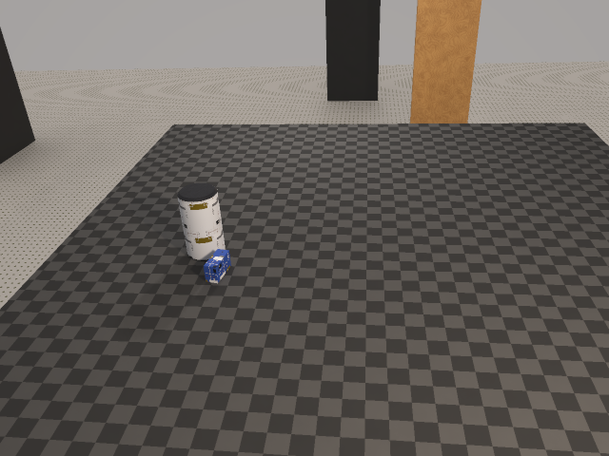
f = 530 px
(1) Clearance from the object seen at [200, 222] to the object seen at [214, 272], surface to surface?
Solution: 17 millimeters
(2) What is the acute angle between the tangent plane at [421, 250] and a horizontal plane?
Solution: 0 deg
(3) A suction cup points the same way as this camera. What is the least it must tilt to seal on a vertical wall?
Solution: 30 deg
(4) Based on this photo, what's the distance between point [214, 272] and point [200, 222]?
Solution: 89 millimeters
